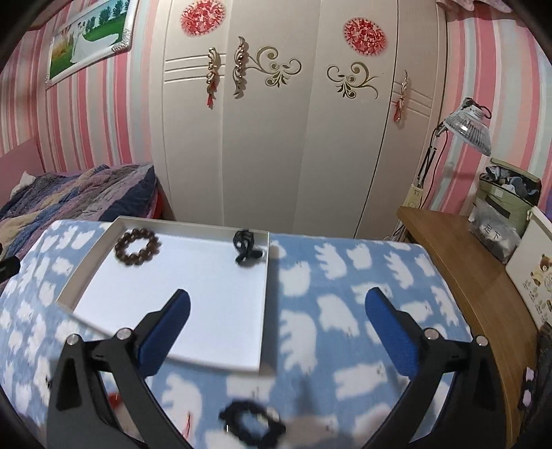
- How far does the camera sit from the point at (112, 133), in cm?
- It's roughly 131.7 centimetres from the lens.
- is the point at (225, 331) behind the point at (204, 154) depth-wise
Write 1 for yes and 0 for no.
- 0
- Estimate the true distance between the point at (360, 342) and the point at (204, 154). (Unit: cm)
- Estimated: 100.6 centimetres.
